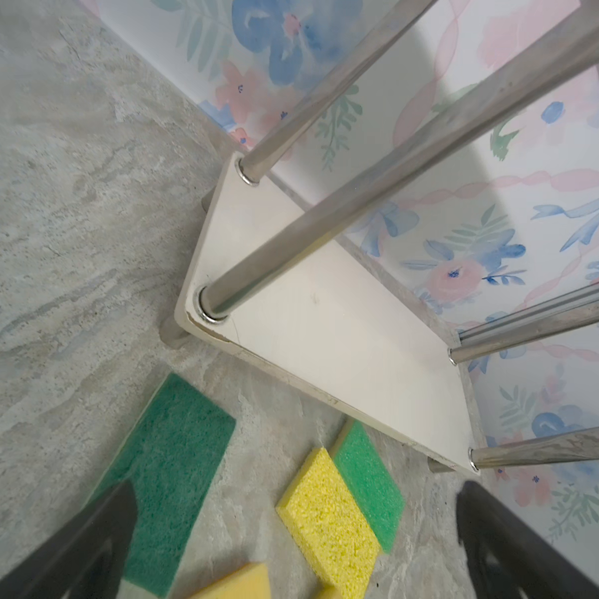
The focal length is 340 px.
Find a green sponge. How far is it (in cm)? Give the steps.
Pixel: (374, 489)
Opposite edges: (341, 431), (396, 529)
Size in pixels = √((396 − 341)² + (529 − 431)²) = 112 px
Real size ≈ 12.4 cm
Depth = focal length × real size ÷ size in pixels = 340 × 12.4 ÷ 112 = 37.6 cm
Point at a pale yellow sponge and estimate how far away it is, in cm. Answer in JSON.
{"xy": [318, 508], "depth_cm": 32.2}
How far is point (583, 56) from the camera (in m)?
0.10
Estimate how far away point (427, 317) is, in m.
0.79
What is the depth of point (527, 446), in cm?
44.9
